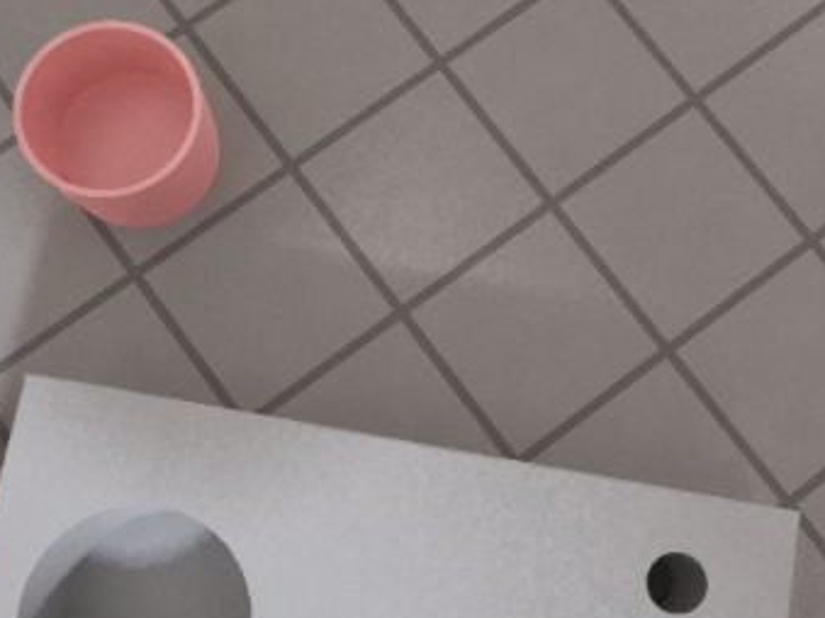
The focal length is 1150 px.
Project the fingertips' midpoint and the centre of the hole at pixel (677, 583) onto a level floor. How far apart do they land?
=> 5 cm
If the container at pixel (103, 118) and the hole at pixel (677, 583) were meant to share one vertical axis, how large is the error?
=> 12 cm
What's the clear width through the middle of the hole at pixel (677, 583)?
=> 1 cm
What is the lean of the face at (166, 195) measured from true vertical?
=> 3°
